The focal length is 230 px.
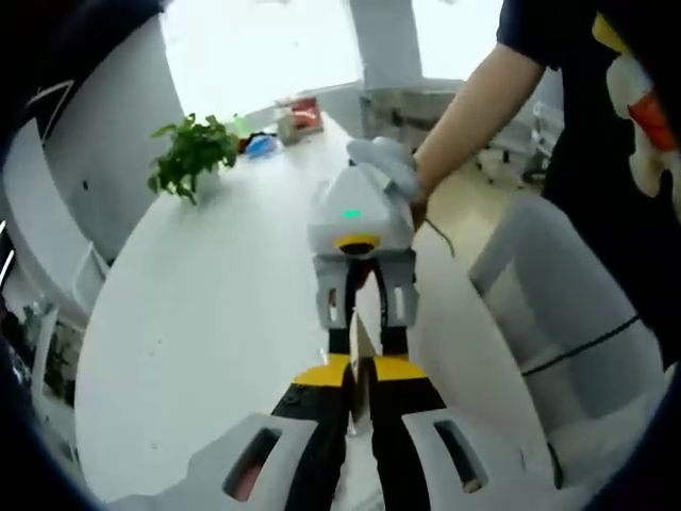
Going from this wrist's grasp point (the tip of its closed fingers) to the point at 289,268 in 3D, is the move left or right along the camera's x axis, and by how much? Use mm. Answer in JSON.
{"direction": "left", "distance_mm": 100}

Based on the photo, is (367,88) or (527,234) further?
(367,88)

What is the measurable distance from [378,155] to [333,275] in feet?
0.331

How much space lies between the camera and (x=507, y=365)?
0.721 ft

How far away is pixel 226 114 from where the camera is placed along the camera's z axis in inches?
64.60

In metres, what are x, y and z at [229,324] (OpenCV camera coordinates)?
(-0.202, 0.120, 0.342)

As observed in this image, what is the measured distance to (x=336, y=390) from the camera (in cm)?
7.8

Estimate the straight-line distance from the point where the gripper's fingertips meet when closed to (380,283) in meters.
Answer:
0.074

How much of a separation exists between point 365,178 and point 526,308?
1.086 feet

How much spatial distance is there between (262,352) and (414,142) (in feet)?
7.482

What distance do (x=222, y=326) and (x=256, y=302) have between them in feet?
0.255

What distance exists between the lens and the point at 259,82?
1.532 metres

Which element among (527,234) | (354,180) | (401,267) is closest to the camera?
(354,180)

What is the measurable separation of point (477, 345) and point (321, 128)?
3.839 feet

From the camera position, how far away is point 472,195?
5.777 ft

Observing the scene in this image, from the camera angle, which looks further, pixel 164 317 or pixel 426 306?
pixel 164 317

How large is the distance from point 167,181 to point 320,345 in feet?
2.601

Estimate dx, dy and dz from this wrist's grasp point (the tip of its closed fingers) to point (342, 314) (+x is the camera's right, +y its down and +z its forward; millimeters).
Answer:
(-1, -1, 57)

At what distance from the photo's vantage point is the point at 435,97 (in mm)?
1722

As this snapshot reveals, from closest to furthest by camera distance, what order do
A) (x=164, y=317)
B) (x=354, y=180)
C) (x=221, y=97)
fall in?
(x=354, y=180), (x=164, y=317), (x=221, y=97)

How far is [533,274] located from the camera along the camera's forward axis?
24.6 cm

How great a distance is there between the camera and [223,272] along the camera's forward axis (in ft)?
1.420

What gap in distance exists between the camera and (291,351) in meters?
0.297

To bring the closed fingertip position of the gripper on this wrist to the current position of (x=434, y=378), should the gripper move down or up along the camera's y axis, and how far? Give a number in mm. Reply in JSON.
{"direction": "down", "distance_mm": 105}

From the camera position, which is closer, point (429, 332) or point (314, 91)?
point (429, 332)

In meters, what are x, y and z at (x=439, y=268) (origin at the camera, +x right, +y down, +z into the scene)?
(0.155, 0.023, 0.351)

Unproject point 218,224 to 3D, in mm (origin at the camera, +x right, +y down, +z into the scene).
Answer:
(-365, -88, 574)
